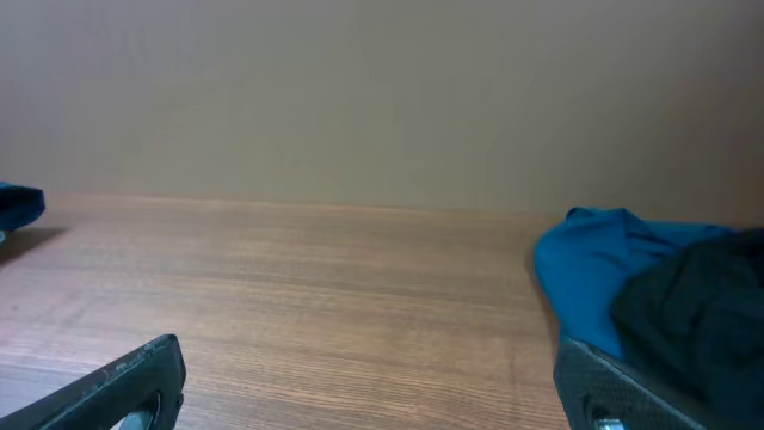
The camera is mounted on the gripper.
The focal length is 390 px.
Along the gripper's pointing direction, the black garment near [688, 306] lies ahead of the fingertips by 6.9in.
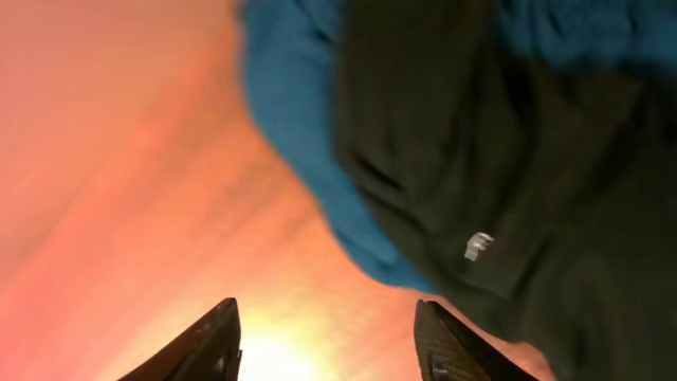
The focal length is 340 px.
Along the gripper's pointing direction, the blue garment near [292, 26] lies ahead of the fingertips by 12.0in.
